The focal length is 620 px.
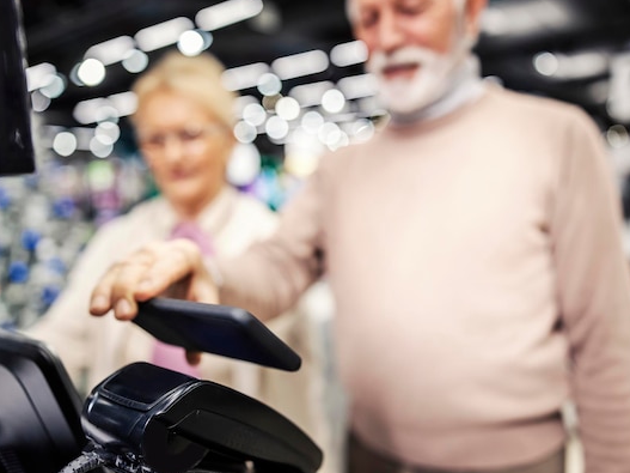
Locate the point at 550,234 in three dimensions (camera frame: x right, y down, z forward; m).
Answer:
(0.43, 0.00, 1.10)

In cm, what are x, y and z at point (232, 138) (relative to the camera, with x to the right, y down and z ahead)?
(-21, -24, 154)

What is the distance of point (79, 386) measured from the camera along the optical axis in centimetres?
105

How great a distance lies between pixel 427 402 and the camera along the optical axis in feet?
3.61

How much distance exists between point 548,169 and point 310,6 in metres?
8.30

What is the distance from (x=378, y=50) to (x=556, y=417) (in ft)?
2.52

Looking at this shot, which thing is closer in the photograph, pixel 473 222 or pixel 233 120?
pixel 473 222

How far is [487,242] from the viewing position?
1.09 meters

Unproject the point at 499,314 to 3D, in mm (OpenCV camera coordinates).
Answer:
(323, 136, 1077)

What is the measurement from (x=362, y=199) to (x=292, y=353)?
67 centimetres

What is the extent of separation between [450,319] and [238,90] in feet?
47.8

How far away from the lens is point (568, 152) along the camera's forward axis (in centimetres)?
108

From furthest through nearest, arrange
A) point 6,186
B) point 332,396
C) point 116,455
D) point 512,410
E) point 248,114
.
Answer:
1. point 248,114
2. point 6,186
3. point 332,396
4. point 512,410
5. point 116,455

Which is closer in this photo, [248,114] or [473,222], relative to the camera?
[473,222]

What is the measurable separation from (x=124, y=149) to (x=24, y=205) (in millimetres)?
14467

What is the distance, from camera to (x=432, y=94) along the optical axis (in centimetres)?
117

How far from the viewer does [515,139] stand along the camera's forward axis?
113 cm

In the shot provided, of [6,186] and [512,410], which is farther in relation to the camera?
[6,186]

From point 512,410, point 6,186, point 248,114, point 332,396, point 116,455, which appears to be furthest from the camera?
point 248,114

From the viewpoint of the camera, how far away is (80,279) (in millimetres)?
1209

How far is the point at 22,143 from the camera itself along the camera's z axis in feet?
1.57

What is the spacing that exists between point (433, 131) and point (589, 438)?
25.1 inches

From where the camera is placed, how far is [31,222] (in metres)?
4.69
